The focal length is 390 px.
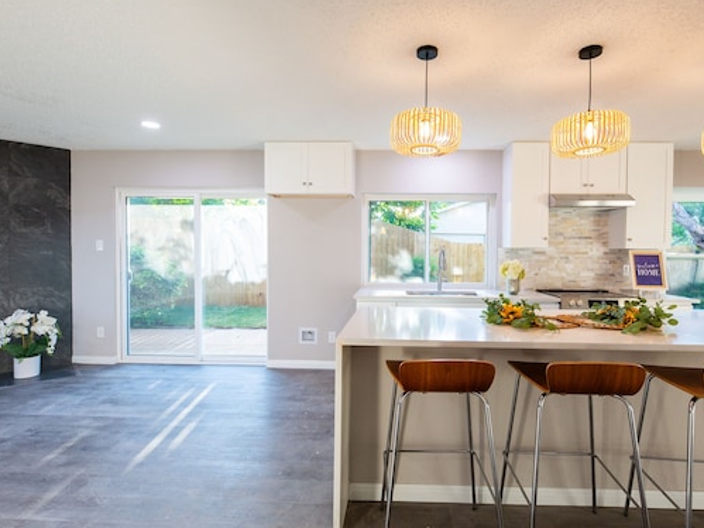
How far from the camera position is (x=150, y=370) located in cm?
428

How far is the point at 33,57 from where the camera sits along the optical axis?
241cm

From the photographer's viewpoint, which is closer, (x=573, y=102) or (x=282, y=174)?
(x=573, y=102)

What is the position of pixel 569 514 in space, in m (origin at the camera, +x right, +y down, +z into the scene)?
(1.08, 1.24, 1.87)

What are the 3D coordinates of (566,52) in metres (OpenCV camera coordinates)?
(1.17, -1.15, 2.06)

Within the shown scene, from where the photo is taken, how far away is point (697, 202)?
4.01 meters

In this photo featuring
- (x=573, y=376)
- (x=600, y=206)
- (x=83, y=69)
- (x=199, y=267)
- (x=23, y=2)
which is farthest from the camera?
(x=199, y=267)

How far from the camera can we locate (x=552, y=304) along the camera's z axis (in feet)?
11.3

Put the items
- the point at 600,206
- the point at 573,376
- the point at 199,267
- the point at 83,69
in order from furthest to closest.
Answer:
the point at 199,267, the point at 600,206, the point at 83,69, the point at 573,376

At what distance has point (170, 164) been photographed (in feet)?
14.6

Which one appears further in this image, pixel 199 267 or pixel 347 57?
pixel 199 267

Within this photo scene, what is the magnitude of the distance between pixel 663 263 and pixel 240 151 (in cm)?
448

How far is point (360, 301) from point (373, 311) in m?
1.32

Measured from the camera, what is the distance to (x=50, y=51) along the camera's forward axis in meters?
2.34

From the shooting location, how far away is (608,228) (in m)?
3.91

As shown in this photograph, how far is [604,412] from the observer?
6.25 feet

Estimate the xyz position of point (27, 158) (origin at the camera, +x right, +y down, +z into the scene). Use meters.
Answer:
(-3.28, -1.07, 4.27)

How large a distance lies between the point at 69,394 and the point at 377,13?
3868mm

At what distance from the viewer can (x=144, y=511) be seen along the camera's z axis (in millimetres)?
1997

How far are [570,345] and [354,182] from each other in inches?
115

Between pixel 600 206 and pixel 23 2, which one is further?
pixel 600 206

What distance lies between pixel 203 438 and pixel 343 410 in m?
1.46

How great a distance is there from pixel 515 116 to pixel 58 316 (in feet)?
16.3
